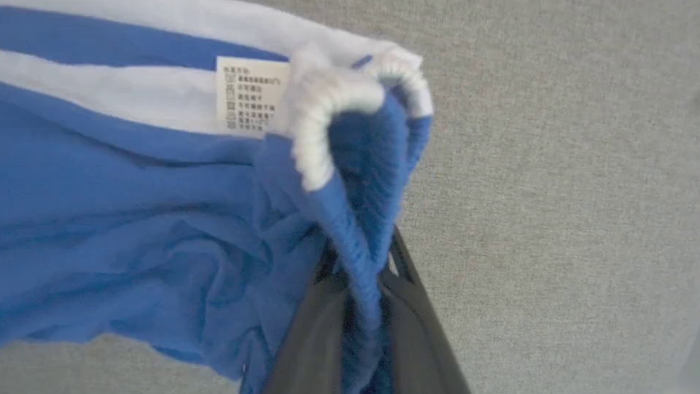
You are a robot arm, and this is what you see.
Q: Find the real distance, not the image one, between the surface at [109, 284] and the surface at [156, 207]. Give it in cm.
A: Roughly 3.4 cm in a straight line.
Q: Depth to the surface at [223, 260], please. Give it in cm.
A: Somewhere near 12.5 cm.
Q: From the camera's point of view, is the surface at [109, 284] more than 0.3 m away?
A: No.
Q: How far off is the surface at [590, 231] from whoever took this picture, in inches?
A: 7.1 in or so.
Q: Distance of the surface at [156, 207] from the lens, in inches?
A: Looks like 4.9 in.
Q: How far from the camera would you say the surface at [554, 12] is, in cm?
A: Estimated at 15.9 cm.
